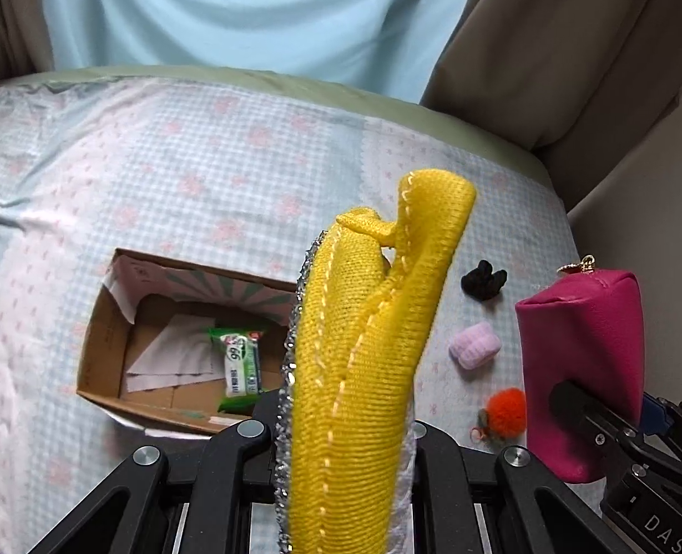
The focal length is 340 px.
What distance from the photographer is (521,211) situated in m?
0.723

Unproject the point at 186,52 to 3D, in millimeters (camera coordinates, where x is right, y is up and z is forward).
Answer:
(-452, 668, 777)

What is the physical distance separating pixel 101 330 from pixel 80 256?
18.9 cm

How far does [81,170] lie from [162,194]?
0.212m

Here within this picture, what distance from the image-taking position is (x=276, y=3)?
67.5 cm

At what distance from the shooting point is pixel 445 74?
26.46 inches

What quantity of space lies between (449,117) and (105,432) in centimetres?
96.5

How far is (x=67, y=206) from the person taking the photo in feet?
1.530

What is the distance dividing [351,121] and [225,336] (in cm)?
55.4

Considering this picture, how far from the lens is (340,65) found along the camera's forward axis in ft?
2.795

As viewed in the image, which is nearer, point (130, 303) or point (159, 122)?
point (130, 303)

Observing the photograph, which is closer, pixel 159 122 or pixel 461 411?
pixel 461 411

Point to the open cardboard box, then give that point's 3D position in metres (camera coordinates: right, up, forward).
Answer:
(102, 344), at (-0.293, -0.082, 0.342)

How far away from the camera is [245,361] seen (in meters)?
0.393

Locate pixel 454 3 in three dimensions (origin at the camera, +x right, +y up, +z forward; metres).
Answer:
(0.285, 0.677, 0.611)

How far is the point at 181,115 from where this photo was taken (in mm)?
620

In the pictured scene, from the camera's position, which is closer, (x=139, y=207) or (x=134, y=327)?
(x=134, y=327)

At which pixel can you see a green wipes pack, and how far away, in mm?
(239, 366), 388 mm

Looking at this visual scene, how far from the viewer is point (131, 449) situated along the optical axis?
337mm
